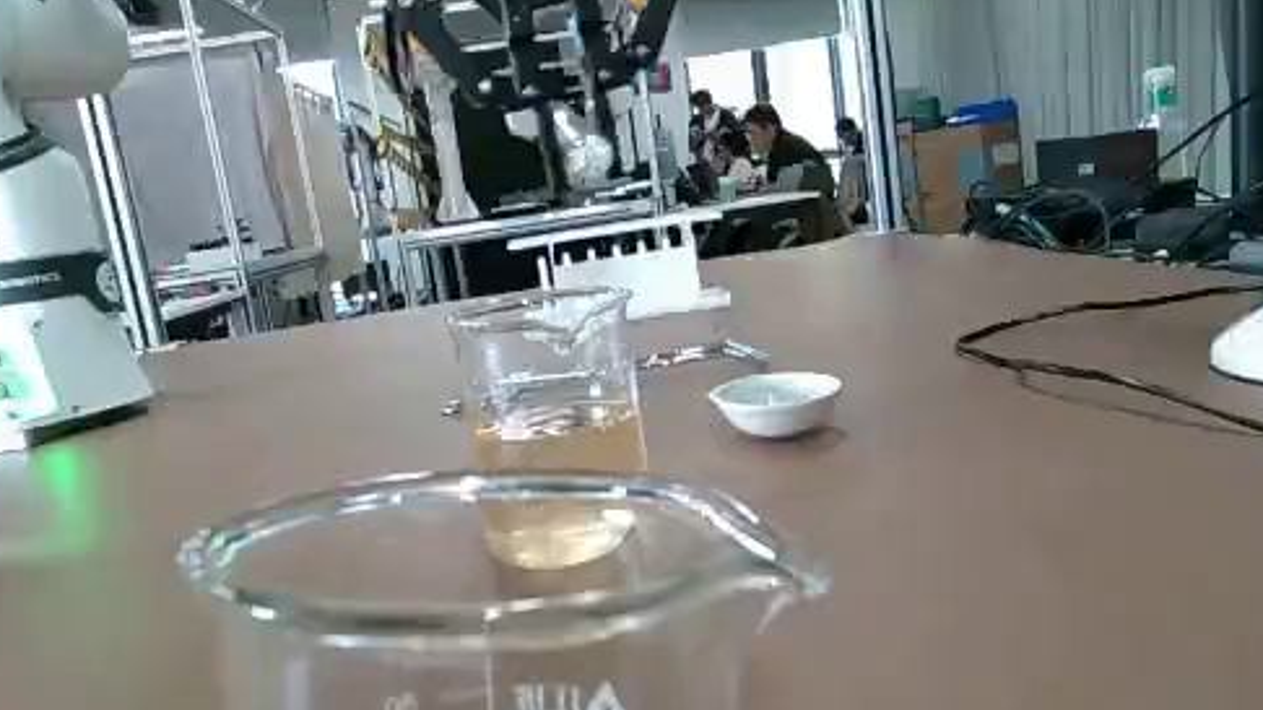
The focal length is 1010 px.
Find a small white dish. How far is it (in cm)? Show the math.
Position in the image: (773, 404)
Edge pixels: (718, 405), (832, 405)
Apparent size = 832 - 718 = 114 px
Actual size ≈ 5.7 cm
Distance from the camera = focal length × actual size / apparent size = 1010 × 5.7 / 114 = 50.5 cm
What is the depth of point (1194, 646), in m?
0.268
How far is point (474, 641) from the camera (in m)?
0.109
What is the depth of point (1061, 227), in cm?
115.8
